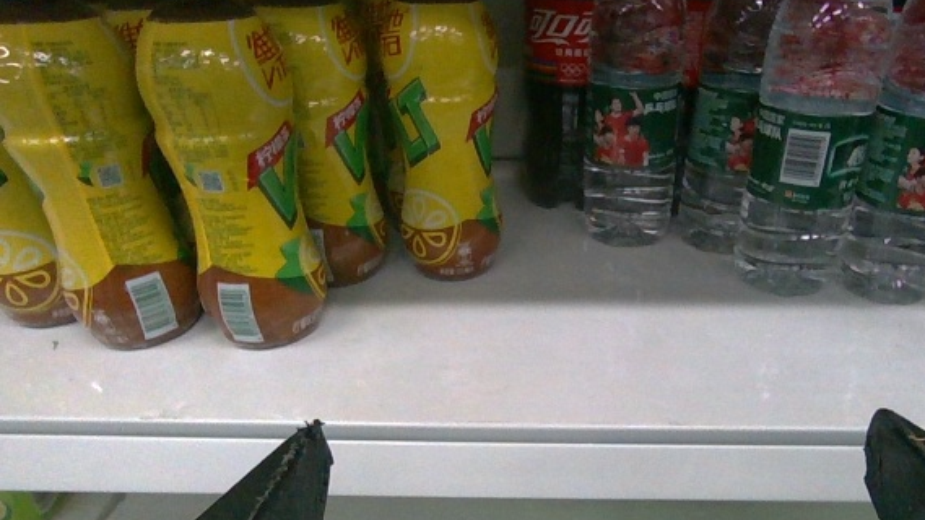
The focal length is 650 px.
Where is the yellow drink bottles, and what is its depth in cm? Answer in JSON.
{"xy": [246, 145], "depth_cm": 30.4}
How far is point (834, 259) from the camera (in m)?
0.408
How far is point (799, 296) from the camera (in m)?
0.416
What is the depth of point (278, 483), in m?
0.082
